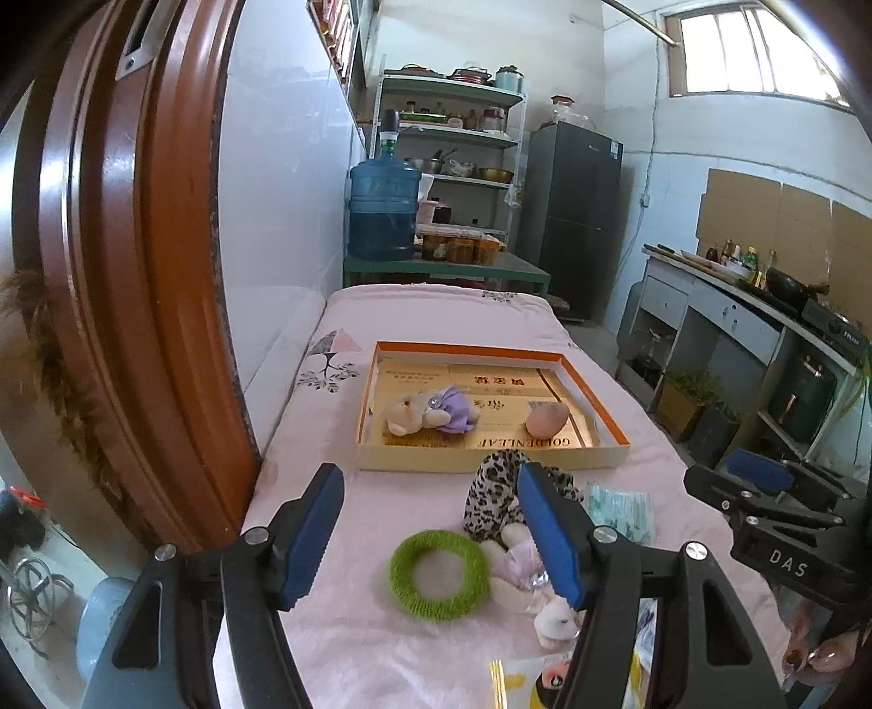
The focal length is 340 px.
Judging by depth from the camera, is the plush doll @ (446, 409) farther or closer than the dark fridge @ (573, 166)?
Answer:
Closer
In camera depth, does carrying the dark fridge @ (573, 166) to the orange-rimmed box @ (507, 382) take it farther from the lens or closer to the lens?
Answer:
Closer
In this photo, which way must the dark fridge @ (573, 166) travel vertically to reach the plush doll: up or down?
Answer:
Down
